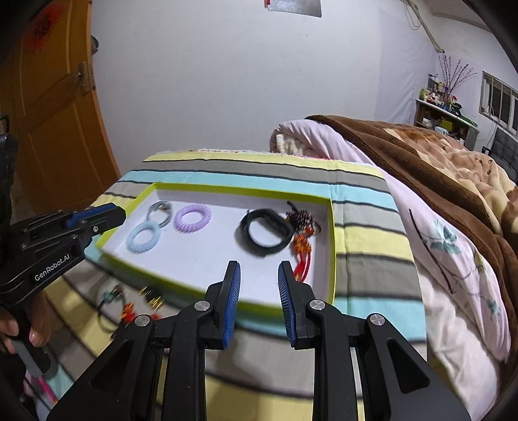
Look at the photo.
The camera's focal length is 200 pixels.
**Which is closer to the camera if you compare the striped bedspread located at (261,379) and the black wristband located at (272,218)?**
The striped bedspread.

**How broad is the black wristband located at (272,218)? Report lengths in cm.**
5.5 centimeters.

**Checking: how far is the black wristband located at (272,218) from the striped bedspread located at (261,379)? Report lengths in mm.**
180 millimeters.

